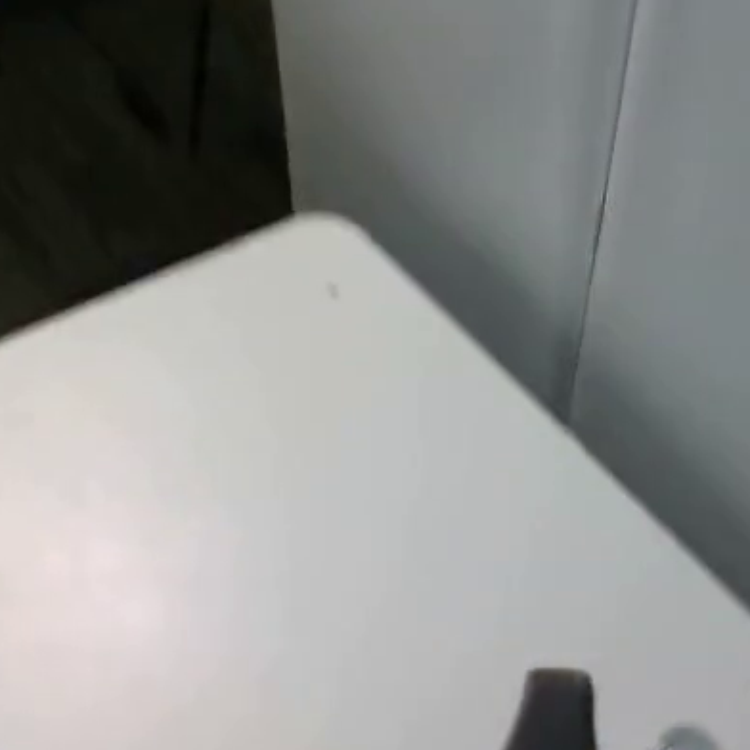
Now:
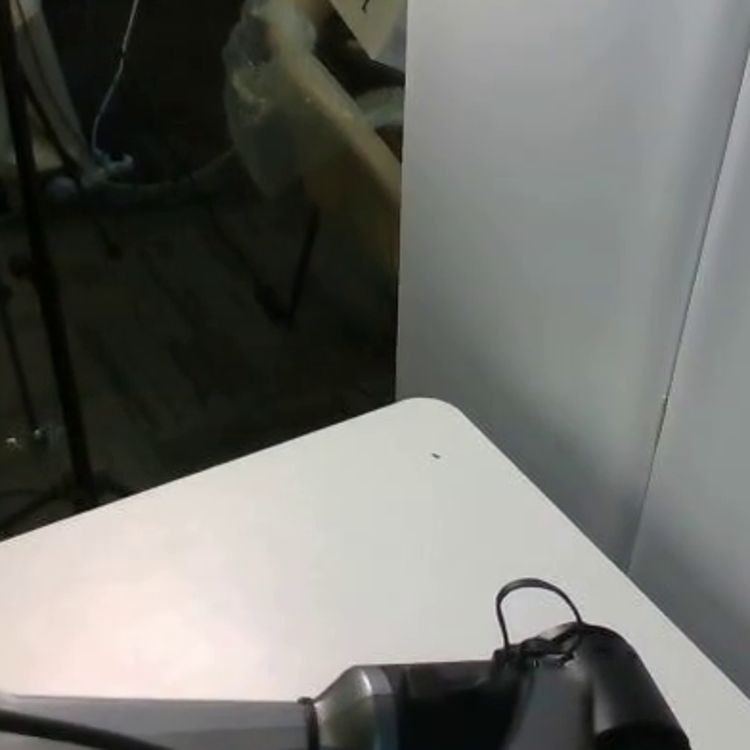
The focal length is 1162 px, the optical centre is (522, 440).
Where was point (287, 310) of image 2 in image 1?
[191, 126]
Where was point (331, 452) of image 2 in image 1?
[206, 290]
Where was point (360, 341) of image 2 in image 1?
[275, 157]
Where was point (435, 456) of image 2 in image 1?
[333, 291]
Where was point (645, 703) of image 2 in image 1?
moved
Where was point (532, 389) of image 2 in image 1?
[446, 201]
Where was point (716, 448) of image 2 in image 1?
[665, 263]
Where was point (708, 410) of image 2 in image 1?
[655, 215]
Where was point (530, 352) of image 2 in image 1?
[440, 155]
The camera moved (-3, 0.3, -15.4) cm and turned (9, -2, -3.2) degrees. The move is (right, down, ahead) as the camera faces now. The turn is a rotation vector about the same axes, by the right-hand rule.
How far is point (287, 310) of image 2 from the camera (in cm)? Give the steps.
Same point in image 1: (191, 126)
Lens distortion: small
Without the rotation = (191, 126) rotated by (-9, 2, 3.2) degrees = (256, 301)
Parallax in x = 256 - 287 = -31 px
Pixels from centre = 256 - 522 = -266 px
Depth = (focal length * move right - pixels from centre * move ahead) / parallax = (1162 * (-3) - (-266) * (-15.4)) / (-31) = (-3486 - 4096.4) / (-31) = -7582.4 / (-31) = 244.6 cm
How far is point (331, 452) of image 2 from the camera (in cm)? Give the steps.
Same point in image 1: (206, 290)
Lens distortion: small
Without the rotation = (206, 290) rotated by (-9, 2, 3.2) degrees = (255, 458)
Parallax in x = 255 - 331 = -76 px
Pixels from centre = 255 - 522 = -267 px
Depth = (focal length * move right - pixels from centre * move ahead) / parallax = (1162 * (-3) - (-267) * (-15.4)) / (-76) = (-3486 - 4111.8) / (-76) = -7597.8 / (-76) = 100.0 cm
